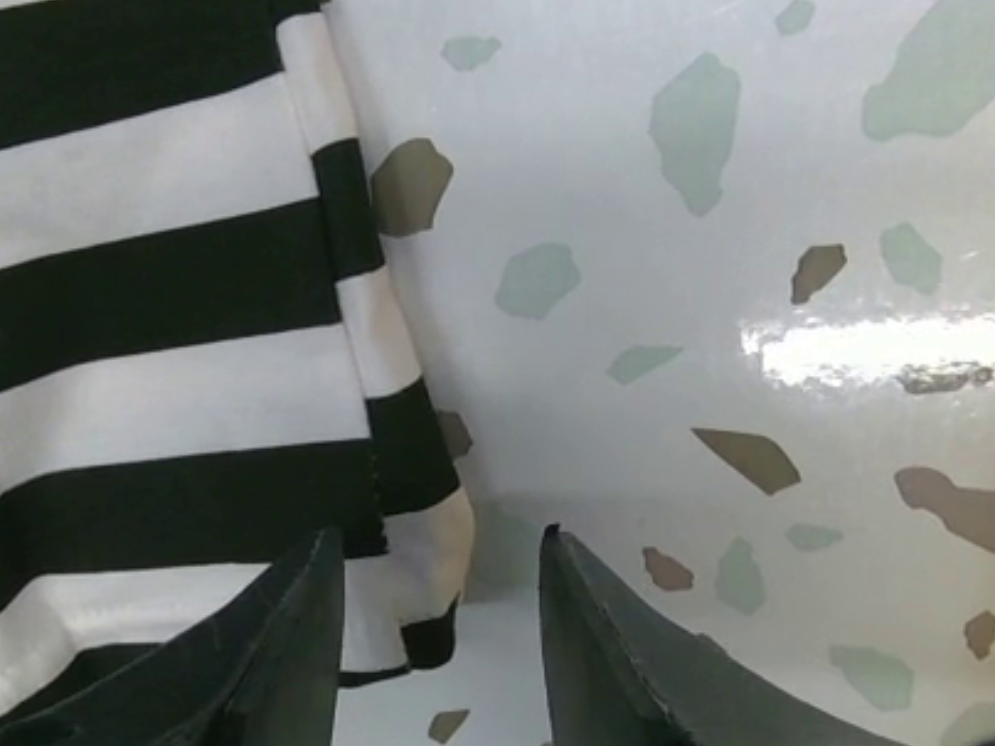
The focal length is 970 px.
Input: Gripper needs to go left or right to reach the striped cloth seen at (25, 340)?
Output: Left, as far as I can tell.
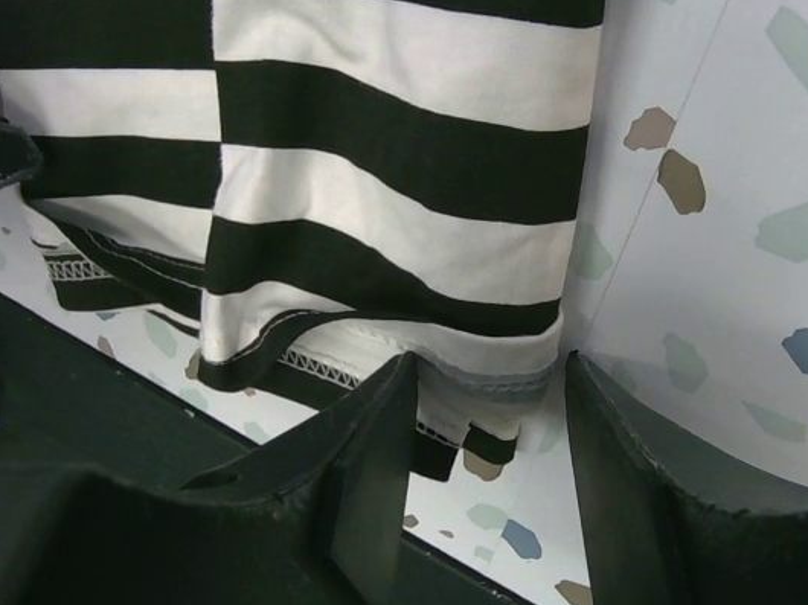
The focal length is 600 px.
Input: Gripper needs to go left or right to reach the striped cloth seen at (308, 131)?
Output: Left, as far as I can tell.
